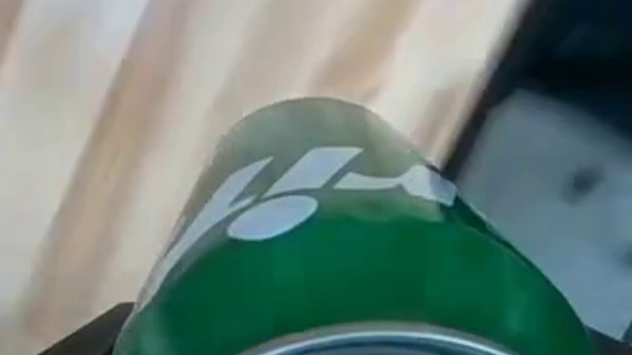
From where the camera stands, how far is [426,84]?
34.2cm

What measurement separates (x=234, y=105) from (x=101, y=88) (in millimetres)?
62

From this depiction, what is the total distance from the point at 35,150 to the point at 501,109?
25.6 cm

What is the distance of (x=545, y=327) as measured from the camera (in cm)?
7.1

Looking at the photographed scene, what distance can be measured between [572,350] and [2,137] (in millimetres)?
246

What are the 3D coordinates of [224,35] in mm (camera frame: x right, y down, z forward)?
(-42, -65, 285)

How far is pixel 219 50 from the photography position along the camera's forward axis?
0.286 m

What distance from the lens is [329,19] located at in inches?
12.07

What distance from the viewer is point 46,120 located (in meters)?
0.259

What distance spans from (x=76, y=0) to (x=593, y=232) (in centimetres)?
36.0

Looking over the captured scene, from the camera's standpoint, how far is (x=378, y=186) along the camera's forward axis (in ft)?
0.265

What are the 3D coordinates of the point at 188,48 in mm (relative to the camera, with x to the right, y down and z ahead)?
(-58, -58, 279)

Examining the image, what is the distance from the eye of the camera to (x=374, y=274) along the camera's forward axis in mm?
67

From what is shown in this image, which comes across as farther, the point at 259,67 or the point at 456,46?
the point at 456,46

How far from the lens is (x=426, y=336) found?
0.063 m

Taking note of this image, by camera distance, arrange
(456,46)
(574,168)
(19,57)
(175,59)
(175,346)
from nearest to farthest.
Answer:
(175,346) < (19,57) < (175,59) < (456,46) < (574,168)

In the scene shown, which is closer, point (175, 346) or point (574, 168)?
point (175, 346)

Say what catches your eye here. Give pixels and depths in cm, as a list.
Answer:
- green soda can [359,287]: 6.6 cm
